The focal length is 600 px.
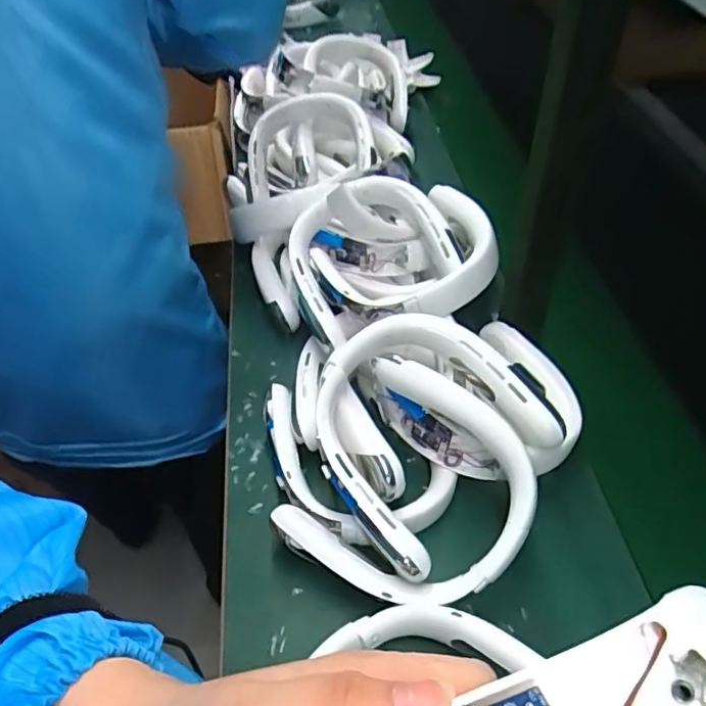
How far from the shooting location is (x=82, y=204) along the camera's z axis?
58.4 centimetres

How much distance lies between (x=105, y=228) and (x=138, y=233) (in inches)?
1.47

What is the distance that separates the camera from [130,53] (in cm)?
61.2

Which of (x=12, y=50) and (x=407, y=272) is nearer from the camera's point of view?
(x=12, y=50)

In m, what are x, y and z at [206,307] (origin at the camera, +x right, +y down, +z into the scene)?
(-0.191, -0.057, 0.777)

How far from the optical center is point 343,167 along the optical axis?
1.004 meters

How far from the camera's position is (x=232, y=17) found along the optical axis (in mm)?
671

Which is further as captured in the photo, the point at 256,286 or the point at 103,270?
the point at 256,286

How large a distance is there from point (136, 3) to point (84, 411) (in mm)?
432

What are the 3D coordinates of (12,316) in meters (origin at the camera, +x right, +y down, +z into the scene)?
(-0.356, -0.037, 0.617)

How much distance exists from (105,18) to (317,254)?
32.8 centimetres

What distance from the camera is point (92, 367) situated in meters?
0.673

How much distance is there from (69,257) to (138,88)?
0.616 feet

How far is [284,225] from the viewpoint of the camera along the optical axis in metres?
0.807

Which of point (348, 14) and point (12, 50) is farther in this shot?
point (348, 14)

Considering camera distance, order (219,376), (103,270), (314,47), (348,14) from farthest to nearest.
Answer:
(348,14) > (314,47) > (219,376) > (103,270)

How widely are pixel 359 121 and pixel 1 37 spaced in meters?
0.511

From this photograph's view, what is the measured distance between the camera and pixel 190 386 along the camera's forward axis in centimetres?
76.0

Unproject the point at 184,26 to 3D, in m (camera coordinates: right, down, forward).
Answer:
(-0.183, -0.348, 0.670)

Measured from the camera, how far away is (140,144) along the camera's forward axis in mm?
630

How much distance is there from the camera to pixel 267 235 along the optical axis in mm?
837

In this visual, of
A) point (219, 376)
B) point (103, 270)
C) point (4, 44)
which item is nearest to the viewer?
point (4, 44)
